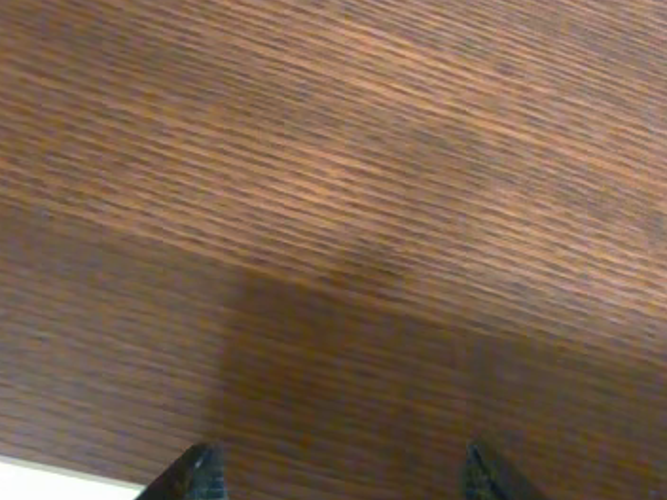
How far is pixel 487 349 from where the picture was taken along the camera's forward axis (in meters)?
0.152

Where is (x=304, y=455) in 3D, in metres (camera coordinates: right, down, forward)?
(-0.007, 0.050, 0.151)

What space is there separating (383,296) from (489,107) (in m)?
0.053

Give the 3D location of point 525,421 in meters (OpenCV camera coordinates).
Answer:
(0.048, 0.043, 0.153)

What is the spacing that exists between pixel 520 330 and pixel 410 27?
0.261 ft

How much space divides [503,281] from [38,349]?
114 mm

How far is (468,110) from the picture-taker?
15.1cm

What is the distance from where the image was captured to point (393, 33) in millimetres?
150

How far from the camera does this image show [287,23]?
149mm

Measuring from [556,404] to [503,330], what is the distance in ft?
0.077

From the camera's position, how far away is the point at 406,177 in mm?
151

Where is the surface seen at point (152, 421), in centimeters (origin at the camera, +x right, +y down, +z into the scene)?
(-4.4, 4.1, 14.9)

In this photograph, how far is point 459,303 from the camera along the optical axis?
15.2 cm

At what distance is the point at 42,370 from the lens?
5.82 inches

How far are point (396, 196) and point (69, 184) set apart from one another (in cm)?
7.9

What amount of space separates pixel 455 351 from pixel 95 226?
3.64 inches

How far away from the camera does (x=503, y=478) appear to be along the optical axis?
7.7 cm

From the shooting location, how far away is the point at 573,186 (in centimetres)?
15.2
